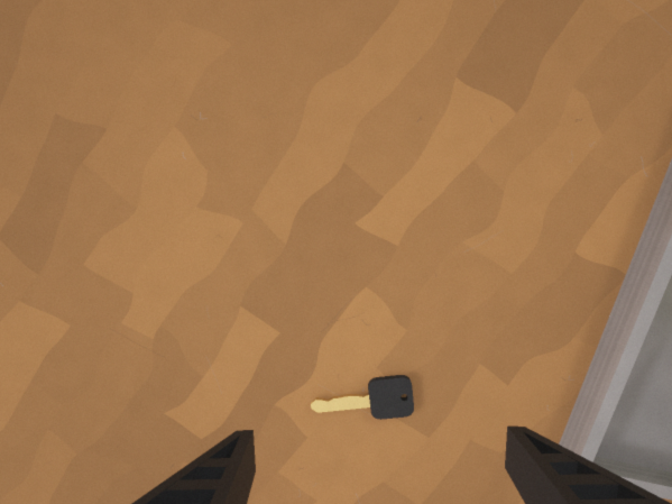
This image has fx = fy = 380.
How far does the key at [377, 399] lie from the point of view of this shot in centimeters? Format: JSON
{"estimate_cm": 19.9}
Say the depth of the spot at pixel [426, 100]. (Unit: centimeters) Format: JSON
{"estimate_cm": 17.4}
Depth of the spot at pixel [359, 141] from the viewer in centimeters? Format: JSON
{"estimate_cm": 17.8}
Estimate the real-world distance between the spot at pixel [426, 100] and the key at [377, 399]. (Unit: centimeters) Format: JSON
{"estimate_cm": 15.0}
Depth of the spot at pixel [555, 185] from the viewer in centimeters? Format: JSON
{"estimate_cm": 18.1}
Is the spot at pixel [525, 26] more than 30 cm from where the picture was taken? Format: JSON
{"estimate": false}
